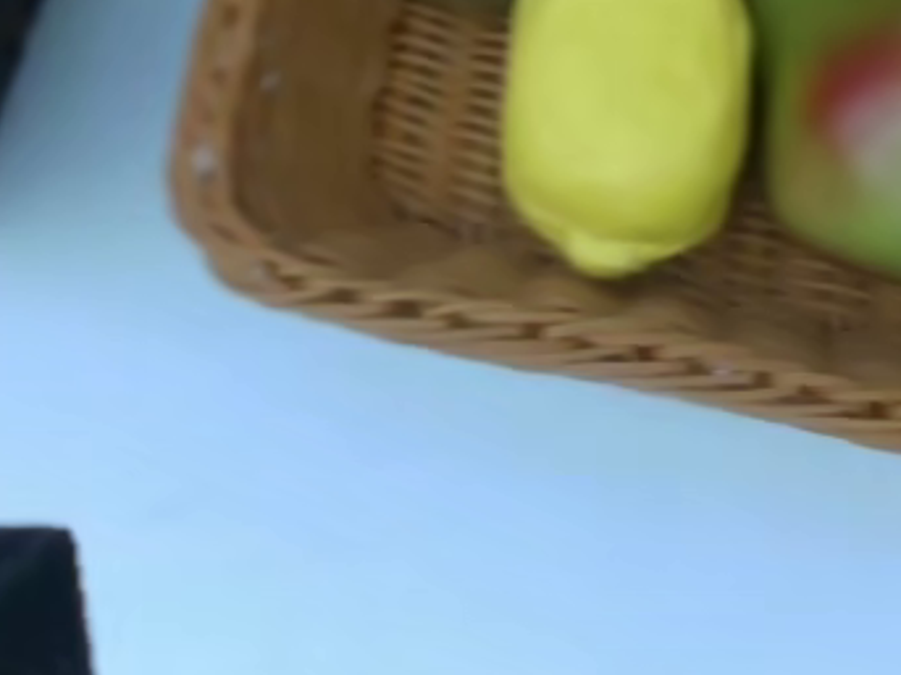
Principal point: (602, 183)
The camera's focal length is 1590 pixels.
What is the vector from the point where the gripper's fingertips close together to the lemon? Camera axes: x right, y down, z forward. Unit: millimeters.
=> (4, -65, 256)
